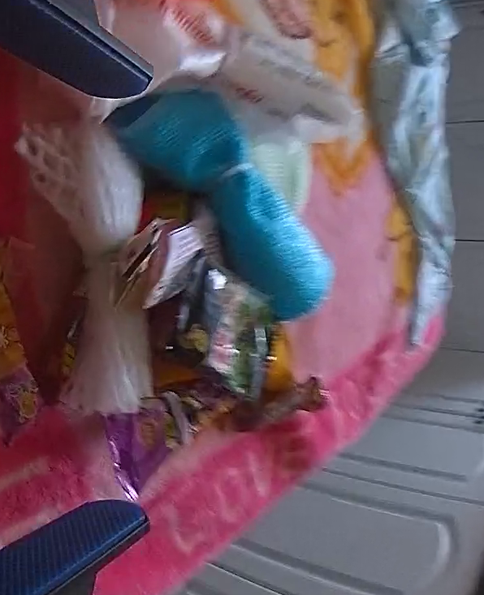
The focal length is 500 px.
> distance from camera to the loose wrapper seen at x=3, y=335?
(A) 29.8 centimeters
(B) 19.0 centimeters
B
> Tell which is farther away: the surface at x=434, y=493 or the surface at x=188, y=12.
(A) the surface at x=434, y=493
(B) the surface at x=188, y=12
A
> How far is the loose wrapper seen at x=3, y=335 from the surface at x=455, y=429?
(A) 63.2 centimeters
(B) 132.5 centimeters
B
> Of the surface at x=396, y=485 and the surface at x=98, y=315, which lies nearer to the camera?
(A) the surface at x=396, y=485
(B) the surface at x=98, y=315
B
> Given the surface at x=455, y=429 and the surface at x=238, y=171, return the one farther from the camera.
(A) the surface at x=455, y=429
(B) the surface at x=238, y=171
A
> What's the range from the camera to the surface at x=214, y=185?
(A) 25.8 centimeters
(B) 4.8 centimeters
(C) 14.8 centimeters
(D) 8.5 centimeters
A
